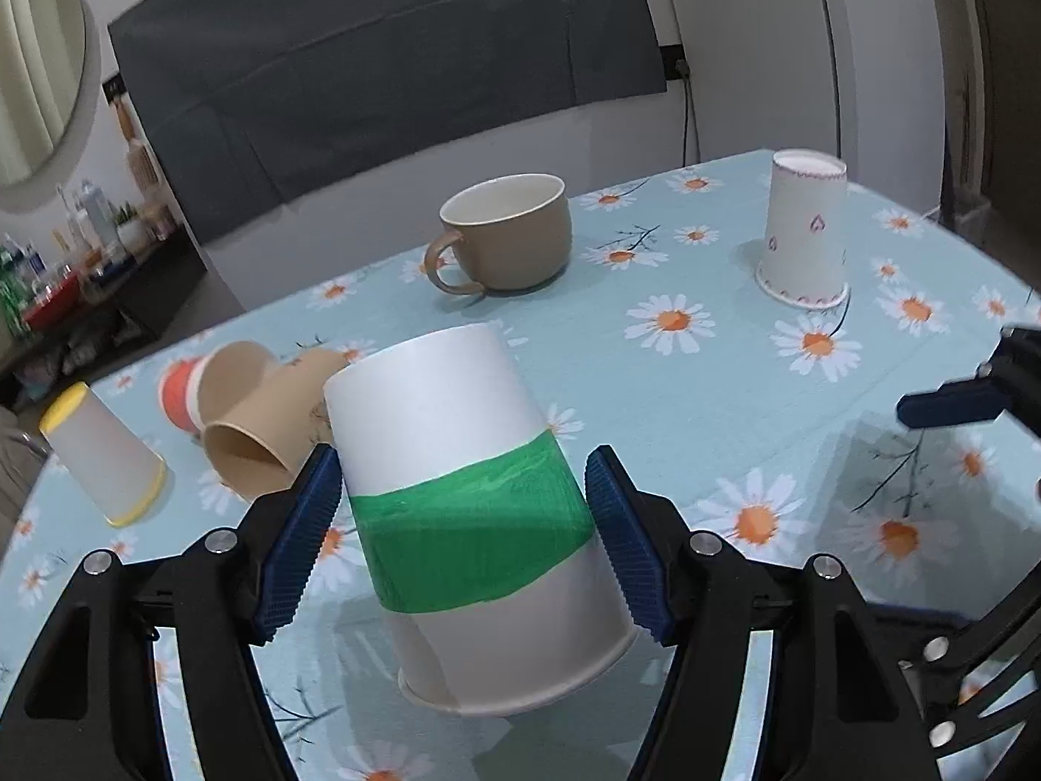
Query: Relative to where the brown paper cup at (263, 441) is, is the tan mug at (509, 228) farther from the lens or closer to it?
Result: farther
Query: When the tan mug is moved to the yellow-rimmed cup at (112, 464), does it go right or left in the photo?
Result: left
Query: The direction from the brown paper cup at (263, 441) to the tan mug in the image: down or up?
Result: up
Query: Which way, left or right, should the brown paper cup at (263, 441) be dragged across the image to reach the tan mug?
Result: right
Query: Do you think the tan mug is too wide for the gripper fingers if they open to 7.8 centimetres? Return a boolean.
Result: true
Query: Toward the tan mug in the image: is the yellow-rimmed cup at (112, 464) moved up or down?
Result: up
